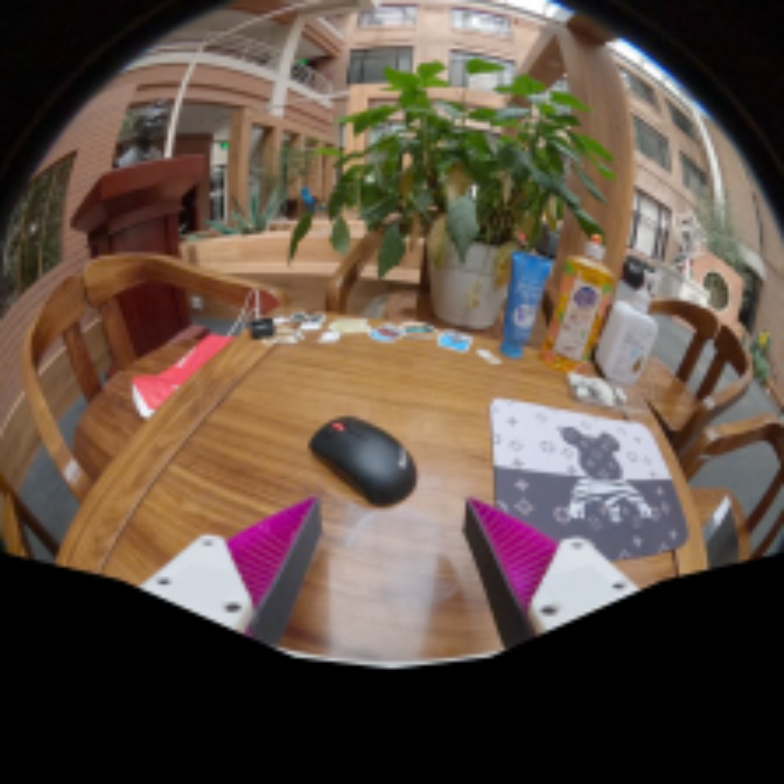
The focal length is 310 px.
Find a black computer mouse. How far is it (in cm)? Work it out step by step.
Location: (362, 456)
Edges: (346, 482), (387, 435)
Size in the image = sqrt((387 - 346)**2 + (482 - 435)**2) = 62 px
Actual size ~ 5.2 cm
Distance from the camera = focal length * actual size / size in the image = 310 * 5.2 / 62 = 26.0 cm
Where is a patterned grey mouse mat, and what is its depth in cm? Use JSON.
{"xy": [586, 474], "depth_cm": 26.1}
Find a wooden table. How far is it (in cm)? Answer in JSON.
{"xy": [246, 439], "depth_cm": 27.4}
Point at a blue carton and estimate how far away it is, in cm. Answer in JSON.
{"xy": [530, 302], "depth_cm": 40.0}
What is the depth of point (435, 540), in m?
0.21
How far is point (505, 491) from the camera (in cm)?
24.6
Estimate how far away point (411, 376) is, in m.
0.38
